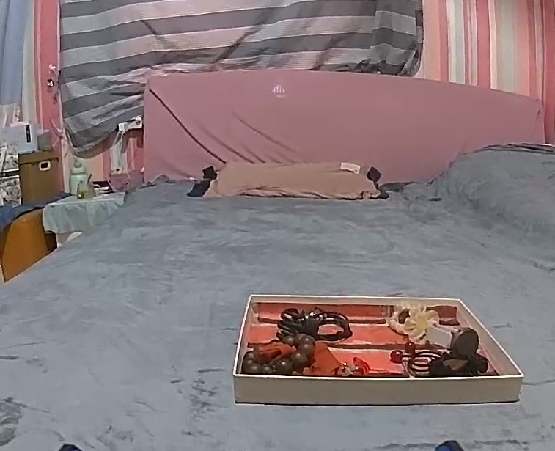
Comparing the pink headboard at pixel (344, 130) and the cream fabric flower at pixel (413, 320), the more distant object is the pink headboard.
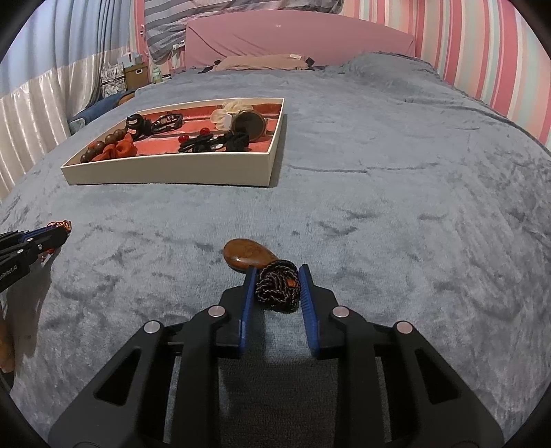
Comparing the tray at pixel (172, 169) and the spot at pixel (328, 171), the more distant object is the spot at pixel (328, 171).
